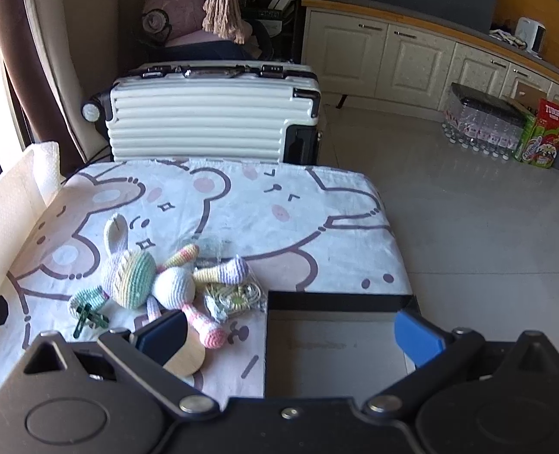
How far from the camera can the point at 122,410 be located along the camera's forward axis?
0.050m

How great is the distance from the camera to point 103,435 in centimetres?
4.2

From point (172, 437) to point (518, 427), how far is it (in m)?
0.063

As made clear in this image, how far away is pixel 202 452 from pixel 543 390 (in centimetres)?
7.0

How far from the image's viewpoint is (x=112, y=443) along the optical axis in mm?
40

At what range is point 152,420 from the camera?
49mm

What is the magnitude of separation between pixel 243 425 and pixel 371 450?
2.3 cm

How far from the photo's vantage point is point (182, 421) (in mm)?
51

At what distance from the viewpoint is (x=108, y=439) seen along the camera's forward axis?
0.135ft

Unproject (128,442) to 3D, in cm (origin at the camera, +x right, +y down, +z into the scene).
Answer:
(-2.7, 3.7, 4.2)

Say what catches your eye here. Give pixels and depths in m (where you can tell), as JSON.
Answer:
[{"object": "open black box", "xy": [330, 347]}, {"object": "pastel crochet bunny", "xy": [144, 274]}, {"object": "round wooden lid", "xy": [188, 358]}, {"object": "green clip", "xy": [90, 317], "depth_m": 0.343}, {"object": "white suitcase", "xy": [209, 123]}]

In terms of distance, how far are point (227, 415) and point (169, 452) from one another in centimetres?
1.4

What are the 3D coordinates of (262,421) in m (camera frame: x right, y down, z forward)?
(-0.004, 0.036, 0.051)

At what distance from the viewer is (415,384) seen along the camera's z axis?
0.196 ft

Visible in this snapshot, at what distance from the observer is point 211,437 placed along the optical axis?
1.83 inches
